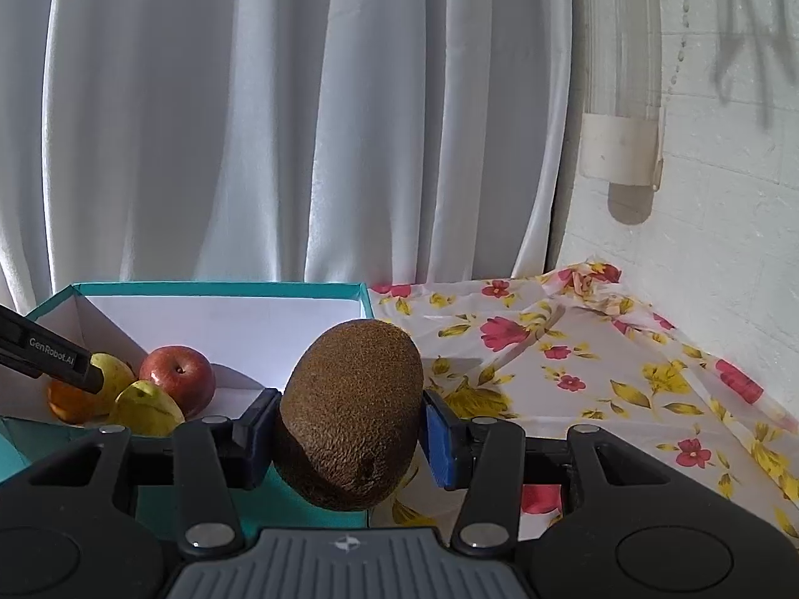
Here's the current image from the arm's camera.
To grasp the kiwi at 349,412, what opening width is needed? About 3.7 centimeters, judging by the image.
